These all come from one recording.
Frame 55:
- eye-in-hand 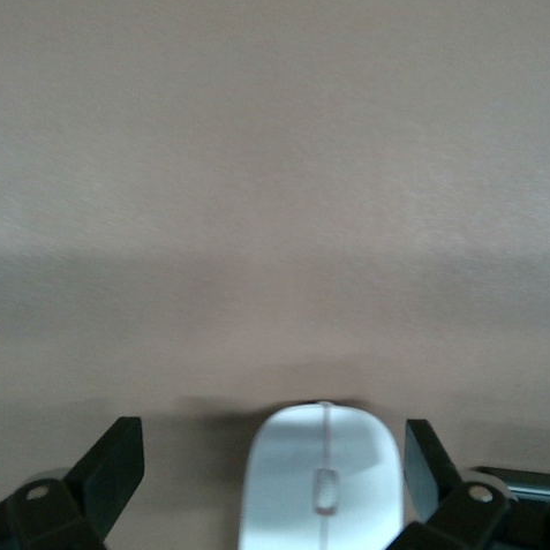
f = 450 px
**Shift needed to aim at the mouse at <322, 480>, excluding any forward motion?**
Needs 1.7 centimeters to the right and 0.6 centimeters down to point at the mouse at <322, 480>.

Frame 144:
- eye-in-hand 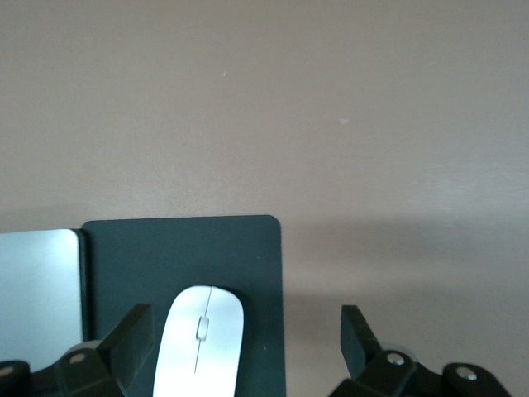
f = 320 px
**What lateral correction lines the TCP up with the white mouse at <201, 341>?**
Something like 3.7 centimeters to the left.

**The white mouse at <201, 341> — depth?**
22.9 centimeters.

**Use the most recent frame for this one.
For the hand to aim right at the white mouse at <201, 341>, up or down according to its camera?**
Should be down.

